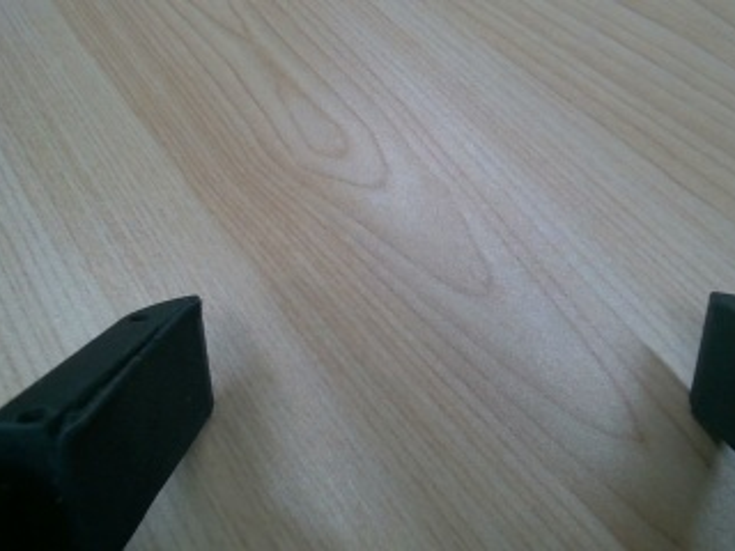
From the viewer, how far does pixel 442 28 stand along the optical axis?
6.54 inches

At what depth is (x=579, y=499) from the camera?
10.4 centimetres

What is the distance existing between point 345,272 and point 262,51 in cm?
8.5

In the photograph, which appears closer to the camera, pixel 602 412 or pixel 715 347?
pixel 715 347

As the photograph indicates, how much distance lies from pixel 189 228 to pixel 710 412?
0.13m

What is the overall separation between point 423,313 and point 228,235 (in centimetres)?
5.6

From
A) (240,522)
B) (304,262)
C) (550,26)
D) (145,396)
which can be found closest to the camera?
(145,396)

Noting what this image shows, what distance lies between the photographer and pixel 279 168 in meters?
0.14

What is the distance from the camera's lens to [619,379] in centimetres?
11.4

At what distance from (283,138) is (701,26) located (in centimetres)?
14.7

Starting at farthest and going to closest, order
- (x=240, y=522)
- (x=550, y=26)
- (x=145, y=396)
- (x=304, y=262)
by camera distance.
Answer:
(x=550, y=26) → (x=304, y=262) → (x=240, y=522) → (x=145, y=396)

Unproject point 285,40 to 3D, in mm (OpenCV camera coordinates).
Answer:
(-27, -78, 167)

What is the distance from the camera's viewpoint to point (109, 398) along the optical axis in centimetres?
6.3

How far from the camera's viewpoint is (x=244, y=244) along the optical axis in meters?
0.14

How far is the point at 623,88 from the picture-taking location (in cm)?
15.2

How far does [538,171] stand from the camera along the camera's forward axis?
140 millimetres

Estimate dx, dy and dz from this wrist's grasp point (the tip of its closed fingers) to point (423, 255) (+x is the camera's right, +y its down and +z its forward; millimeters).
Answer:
(-2, -12, 19)

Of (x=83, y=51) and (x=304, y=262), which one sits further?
(x=83, y=51)

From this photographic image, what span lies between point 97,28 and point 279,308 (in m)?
0.12

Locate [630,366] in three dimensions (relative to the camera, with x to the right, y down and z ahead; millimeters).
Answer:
(63, 22, 115)

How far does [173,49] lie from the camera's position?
0.17 m

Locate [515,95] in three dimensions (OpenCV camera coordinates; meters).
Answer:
(0.046, -0.056, 0.153)

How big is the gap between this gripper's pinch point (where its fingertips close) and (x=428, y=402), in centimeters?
2.3

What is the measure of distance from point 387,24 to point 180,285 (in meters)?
0.11

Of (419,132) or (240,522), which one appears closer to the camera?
(240,522)

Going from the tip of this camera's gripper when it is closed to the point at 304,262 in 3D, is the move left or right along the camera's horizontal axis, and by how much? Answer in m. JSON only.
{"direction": "left", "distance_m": 0.033}

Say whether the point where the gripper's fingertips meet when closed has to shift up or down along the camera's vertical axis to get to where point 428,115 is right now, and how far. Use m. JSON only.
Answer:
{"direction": "up", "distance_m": 0.055}
